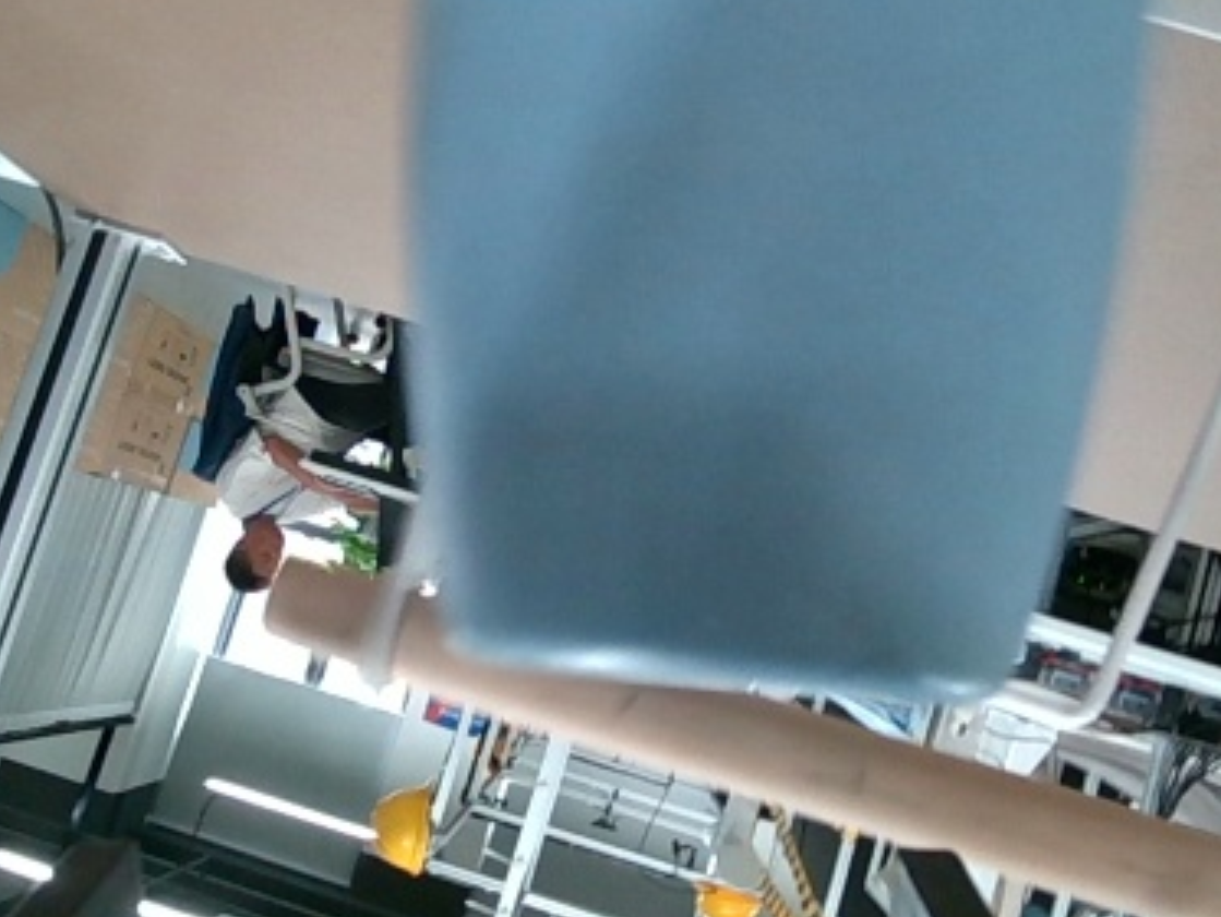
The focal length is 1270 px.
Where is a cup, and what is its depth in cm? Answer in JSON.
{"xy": [803, 168], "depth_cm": 12.2}
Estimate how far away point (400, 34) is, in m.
0.418
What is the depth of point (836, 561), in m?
0.126
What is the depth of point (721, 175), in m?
0.123
